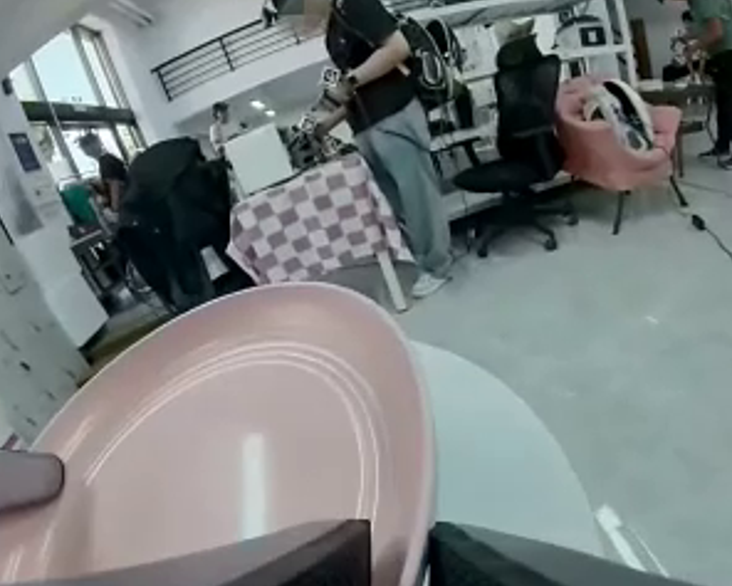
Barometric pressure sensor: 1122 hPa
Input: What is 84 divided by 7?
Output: It is 12.
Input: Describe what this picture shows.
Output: A pink plate is close to the camera above a round white surface, with a bright workshop-like room behind it containing people, office chairs and a table with a checkered cloth.
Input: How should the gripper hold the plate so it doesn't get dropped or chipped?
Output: Grip it firmly but gently by the rim, and keep it from knocking against hard surfaces.
Input: how far is it the pink plate at (223, 438) to the spot at pixel (515, 263)
Output: ~188 cm
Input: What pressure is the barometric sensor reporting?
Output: The barometric sensor is reporting 1122 hPa.
